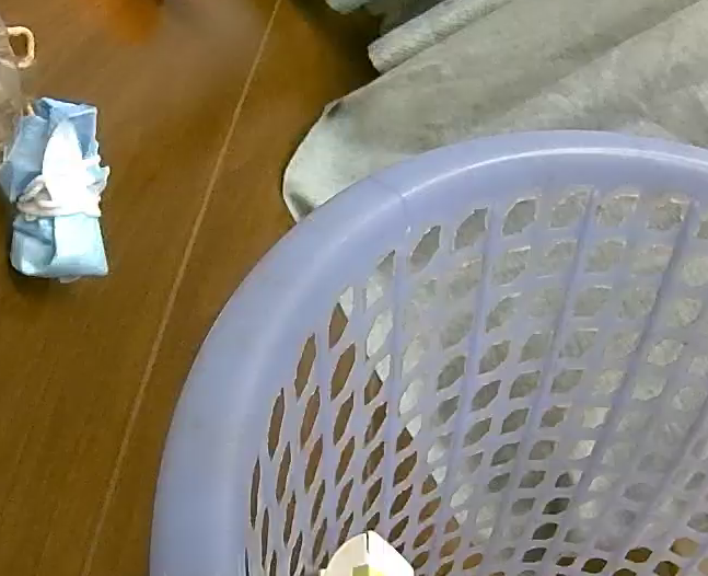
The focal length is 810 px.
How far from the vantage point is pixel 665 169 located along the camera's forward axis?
0.18m

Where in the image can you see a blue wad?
[55,187]

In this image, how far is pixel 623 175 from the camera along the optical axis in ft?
0.57

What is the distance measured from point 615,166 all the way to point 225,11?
399mm

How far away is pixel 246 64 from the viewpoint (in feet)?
1.61

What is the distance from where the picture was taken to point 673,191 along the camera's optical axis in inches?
7.12

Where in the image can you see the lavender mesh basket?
[646, 494]

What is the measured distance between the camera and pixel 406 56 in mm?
679

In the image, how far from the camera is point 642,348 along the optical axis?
207 millimetres

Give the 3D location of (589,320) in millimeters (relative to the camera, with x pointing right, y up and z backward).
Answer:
(60, -7, -197)

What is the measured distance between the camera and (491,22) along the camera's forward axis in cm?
63.3

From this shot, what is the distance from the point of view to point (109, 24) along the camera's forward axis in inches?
14.13

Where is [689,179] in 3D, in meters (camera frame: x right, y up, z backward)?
(0.082, 0.028, -0.181)

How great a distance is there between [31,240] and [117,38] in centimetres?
15.3
